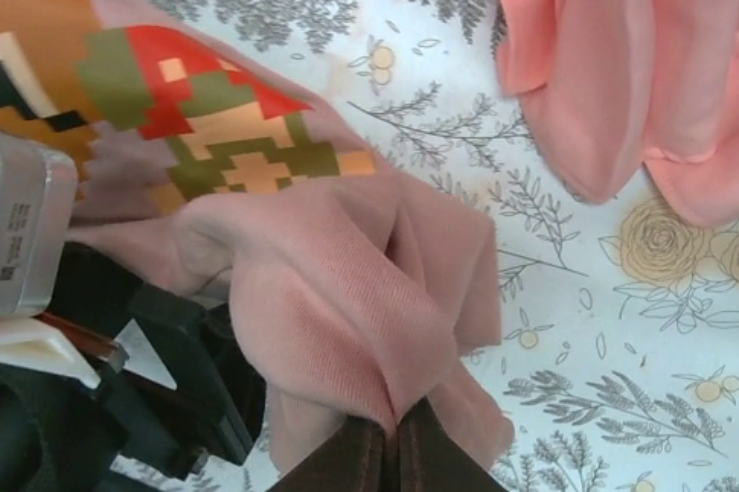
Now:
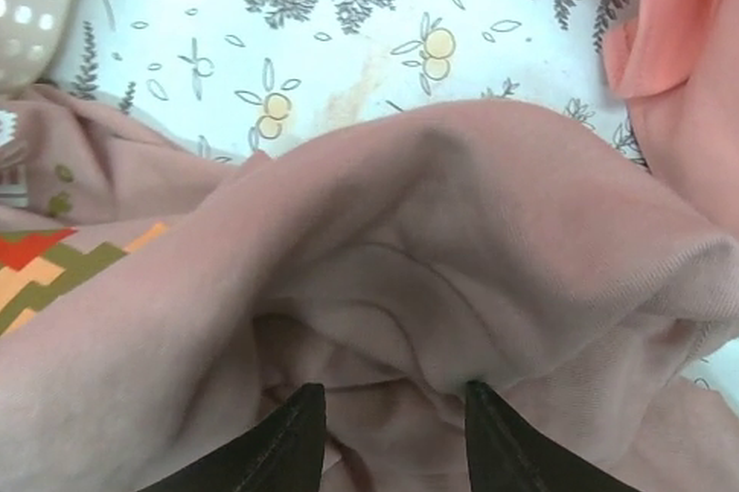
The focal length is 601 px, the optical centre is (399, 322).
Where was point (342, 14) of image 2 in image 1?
[310, 39]
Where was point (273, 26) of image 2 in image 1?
[260, 50]
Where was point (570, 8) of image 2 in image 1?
[473, 28]
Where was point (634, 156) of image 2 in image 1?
[525, 132]
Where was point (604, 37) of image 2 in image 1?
[497, 48]
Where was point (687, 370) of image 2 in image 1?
[574, 283]
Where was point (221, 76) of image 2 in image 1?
hidden
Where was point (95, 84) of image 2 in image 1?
hidden
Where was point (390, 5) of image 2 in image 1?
[345, 31]
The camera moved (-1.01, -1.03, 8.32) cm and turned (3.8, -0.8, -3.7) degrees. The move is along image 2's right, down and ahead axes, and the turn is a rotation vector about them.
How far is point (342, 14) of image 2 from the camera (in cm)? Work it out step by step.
Match in image 1: (310, 39)
Lens distortion: small
With the camera's turn undone = (310, 39) rotated by (-3.8, 0.8, 3.7) degrees = (338, 82)
Shift in y = 82 − 14 = 68 px
Pixels from centre = 82 − 322 = -240 px
Depth = (focal length × move down − pixels from centre × move ahead) ÷ shift = (601 × (-1.03) − (-240) × 8.32) ÷ 68 = (-619.03 − (-1996.8)) ÷ 68 = 1377.77 ÷ 68 = 20.3 cm
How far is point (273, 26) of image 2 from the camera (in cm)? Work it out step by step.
Match in image 1: (260, 50)
Lens distortion: small
With the camera's turn undone = (260, 50) rotated by (-3.8, 0.8, 3.7) degrees = (289, 90)
Shift in y = 90 − 26 = 64 px
Pixels from centre = 90 − 322 = -232 px
Depth = (focal length × move down − pixels from centre × move ahead) ÷ shift = (601 × (-1.03) − (-232) × 8.32) ÷ 64 = (-619.03 − (-1930.24)) ÷ 64 = 1311.21 ÷ 64 = 20.5 cm
